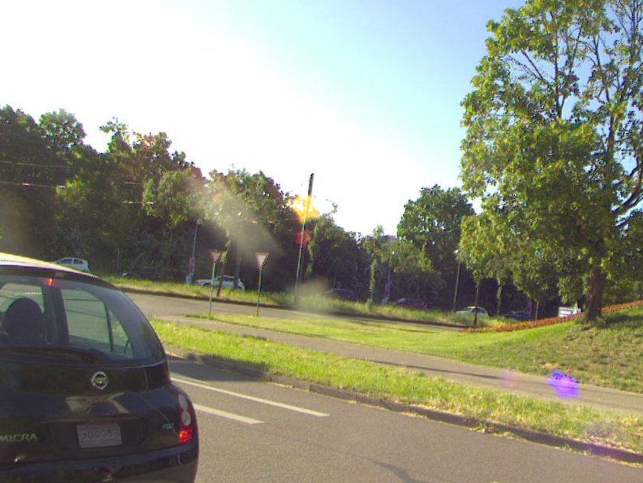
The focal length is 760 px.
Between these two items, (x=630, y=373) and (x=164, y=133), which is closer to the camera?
(x=630, y=373)

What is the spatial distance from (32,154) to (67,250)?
9661mm

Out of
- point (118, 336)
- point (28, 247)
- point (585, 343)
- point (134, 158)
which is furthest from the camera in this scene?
point (134, 158)

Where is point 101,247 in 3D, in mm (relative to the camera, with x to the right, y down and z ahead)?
(-20403, 713, 74430)

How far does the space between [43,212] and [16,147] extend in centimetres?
566

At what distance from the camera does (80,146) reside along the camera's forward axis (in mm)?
77119

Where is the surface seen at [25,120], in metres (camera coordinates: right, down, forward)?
(-27.53, -10.66, 76.46)

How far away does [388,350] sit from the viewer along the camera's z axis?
24.6 m

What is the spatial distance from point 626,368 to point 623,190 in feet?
14.4

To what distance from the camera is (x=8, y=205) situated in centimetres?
6817

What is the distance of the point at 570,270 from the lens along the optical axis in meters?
40.3

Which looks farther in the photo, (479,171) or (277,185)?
(277,185)

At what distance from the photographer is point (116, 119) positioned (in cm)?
7925

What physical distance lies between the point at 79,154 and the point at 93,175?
7164 mm

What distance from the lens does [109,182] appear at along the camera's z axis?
251 ft

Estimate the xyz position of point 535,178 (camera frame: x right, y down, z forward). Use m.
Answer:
(5.55, -1.55, 19.48)

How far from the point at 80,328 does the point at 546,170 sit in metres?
16.9

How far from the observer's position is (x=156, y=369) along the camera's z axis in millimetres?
4372

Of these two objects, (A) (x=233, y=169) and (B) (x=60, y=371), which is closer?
(B) (x=60, y=371)

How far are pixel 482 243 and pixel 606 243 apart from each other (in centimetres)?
501

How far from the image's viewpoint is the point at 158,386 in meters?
4.35

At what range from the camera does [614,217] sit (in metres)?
19.8

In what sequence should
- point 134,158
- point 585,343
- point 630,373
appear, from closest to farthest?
point 630,373 < point 585,343 < point 134,158
